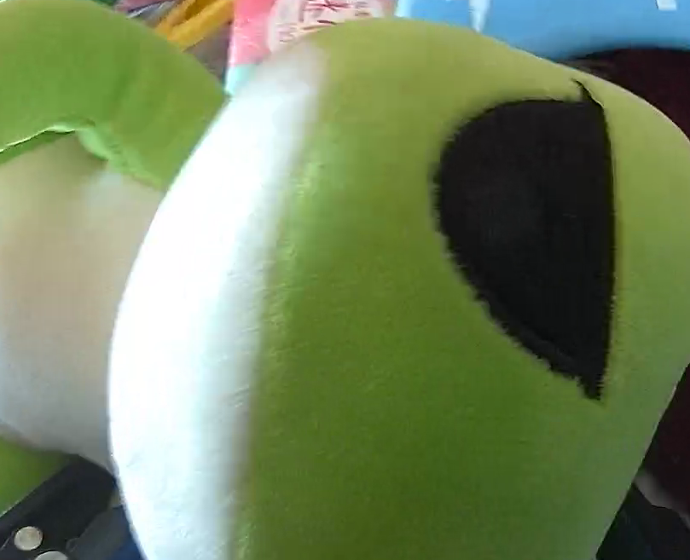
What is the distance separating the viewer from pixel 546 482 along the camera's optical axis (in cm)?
6.1

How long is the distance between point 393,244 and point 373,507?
0.102ft

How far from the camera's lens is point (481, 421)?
0.060m

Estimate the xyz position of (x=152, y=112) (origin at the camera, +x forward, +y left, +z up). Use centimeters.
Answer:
(9.8, 3.9, 3.4)

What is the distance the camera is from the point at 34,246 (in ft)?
0.319

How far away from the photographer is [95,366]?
0.320 feet

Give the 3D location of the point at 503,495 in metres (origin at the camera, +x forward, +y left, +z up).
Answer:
(0.060, -0.020, -0.027)

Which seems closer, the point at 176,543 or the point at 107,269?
the point at 176,543

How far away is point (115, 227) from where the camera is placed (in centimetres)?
9.9

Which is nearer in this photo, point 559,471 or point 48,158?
point 559,471

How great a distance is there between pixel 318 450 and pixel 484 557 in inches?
1.08

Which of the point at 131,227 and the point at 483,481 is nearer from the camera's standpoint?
the point at 483,481

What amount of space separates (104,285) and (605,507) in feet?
0.319

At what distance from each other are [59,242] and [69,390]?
31mm

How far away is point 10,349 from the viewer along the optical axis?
98 mm

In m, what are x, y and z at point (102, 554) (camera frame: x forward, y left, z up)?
(0.070, 0.040, -0.043)

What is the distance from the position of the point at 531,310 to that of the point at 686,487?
106 millimetres

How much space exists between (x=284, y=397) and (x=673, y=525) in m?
0.073

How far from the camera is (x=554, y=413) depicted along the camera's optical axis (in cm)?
6.1

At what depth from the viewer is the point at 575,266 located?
0.201 feet

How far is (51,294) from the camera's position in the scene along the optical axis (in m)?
0.097
